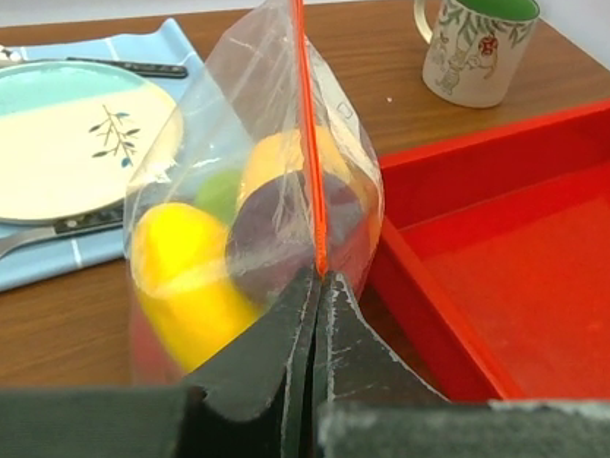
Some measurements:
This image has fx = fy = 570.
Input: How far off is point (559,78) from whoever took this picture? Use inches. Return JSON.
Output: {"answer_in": 27.4}
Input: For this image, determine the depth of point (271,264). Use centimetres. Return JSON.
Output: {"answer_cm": 16.6}
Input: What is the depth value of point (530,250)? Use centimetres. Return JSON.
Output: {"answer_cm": 47.7}
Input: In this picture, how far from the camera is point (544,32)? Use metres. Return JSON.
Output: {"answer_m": 0.779}
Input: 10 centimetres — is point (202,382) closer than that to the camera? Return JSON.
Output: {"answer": true}
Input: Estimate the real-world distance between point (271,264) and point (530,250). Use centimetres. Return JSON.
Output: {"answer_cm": 37.1}
